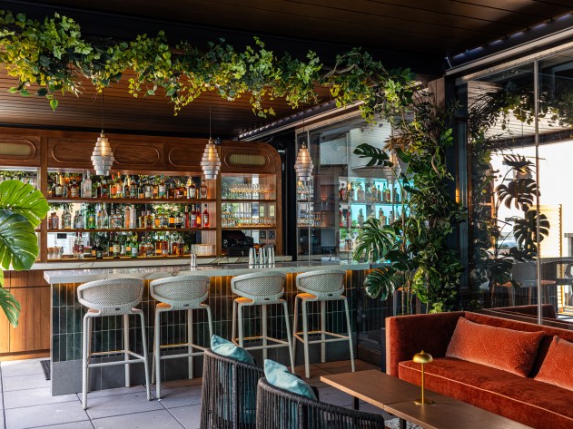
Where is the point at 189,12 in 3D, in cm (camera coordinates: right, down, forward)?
(-73, -152, 442)

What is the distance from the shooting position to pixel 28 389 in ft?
18.7

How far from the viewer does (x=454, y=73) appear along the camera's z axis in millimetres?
5742

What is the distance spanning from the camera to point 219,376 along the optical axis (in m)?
3.20

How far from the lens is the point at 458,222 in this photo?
18.5ft

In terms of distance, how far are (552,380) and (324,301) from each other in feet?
9.62

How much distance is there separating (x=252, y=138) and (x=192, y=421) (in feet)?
21.0

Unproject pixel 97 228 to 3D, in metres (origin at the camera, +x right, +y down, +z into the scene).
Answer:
(-2.73, 0.20, 8.50)

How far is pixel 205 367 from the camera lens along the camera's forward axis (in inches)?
130

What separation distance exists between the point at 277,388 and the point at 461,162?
3.86 meters

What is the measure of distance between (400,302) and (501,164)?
199 cm

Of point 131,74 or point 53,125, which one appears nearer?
point 131,74

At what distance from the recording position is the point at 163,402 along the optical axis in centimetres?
522

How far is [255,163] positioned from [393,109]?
4.00m

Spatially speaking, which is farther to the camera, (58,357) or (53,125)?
(53,125)

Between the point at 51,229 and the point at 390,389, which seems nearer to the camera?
the point at 390,389

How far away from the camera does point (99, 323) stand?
5.73 metres

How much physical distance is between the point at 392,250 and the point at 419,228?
0.33 meters

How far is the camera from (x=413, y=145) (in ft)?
18.9

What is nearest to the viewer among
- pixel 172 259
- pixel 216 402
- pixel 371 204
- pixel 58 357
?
pixel 216 402

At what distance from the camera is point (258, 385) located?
268cm

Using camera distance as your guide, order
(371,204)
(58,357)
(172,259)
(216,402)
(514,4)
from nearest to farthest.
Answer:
(216,402)
(514,4)
(58,357)
(371,204)
(172,259)

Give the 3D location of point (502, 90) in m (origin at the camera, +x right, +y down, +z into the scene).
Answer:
(1.95, -1.12, 5.33)
